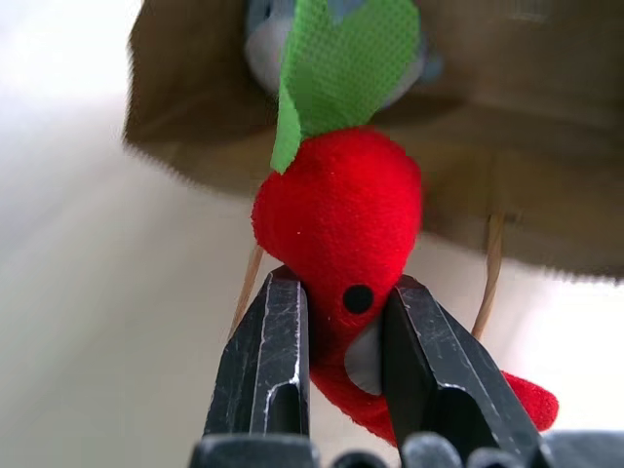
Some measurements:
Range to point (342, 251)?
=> Around 0.076 meters.
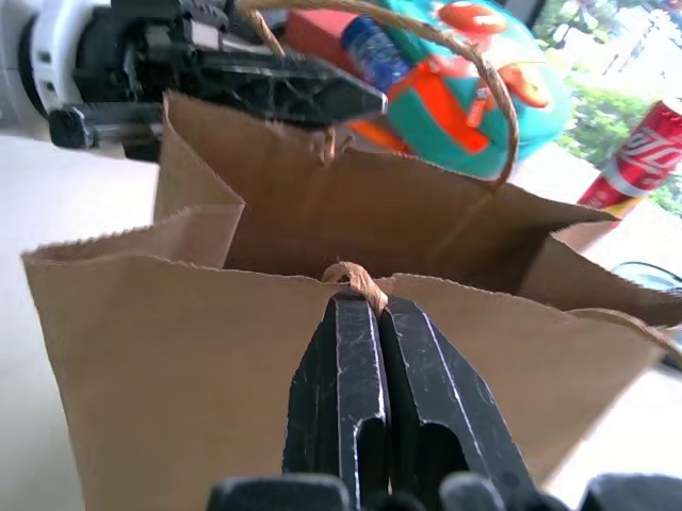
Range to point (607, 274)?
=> Around 0.182 meters.
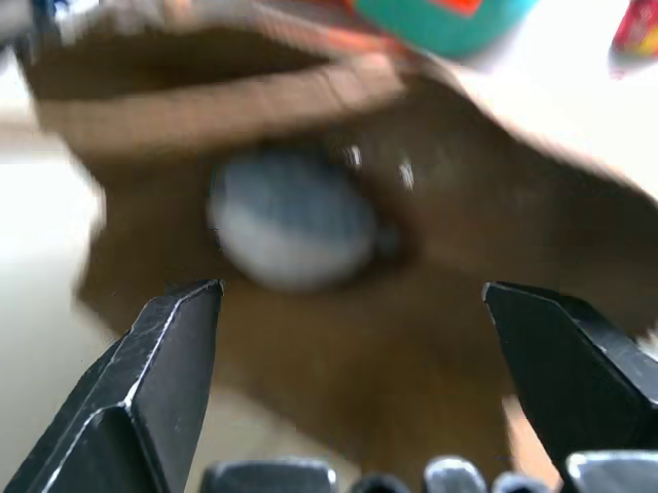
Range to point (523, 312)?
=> Around 0.087 meters.
